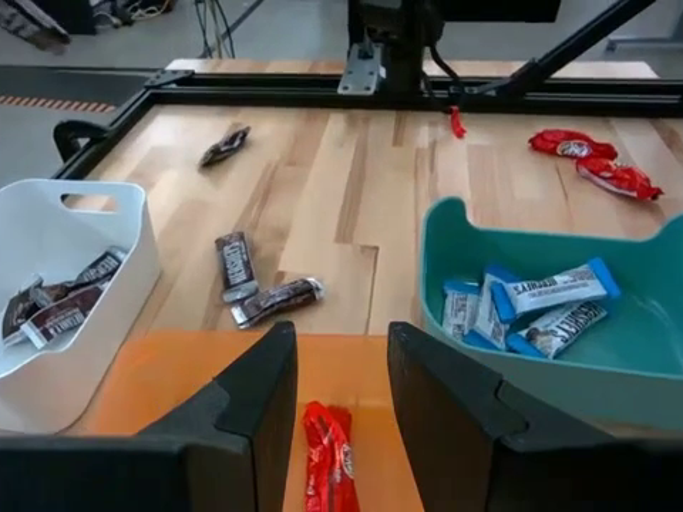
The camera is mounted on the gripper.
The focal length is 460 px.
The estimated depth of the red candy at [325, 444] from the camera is 27.3 centimetres.
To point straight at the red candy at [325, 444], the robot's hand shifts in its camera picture down.
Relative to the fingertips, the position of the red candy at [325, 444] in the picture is lower.
